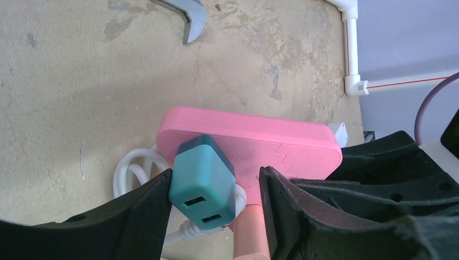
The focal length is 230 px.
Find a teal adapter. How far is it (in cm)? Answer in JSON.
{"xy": [203, 181], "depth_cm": 12.1}
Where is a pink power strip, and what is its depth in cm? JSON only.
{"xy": [290, 145], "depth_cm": 15.6}
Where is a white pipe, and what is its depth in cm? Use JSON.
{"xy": [429, 79], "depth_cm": 45.4}
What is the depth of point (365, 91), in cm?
52.4
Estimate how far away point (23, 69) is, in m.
0.170
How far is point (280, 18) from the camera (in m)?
0.382
